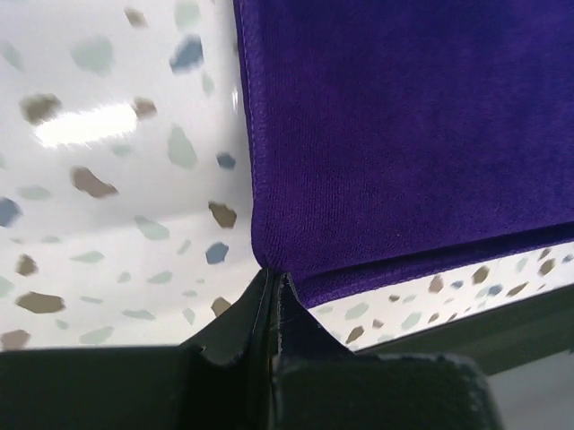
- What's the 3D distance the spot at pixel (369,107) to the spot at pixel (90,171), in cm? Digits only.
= 13.3
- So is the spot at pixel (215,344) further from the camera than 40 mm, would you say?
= yes
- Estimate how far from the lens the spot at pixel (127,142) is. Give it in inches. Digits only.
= 6.0
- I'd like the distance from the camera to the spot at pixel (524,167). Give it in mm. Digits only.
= 206
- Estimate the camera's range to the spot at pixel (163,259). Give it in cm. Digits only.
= 19.1
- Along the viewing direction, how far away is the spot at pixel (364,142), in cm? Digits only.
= 17.3
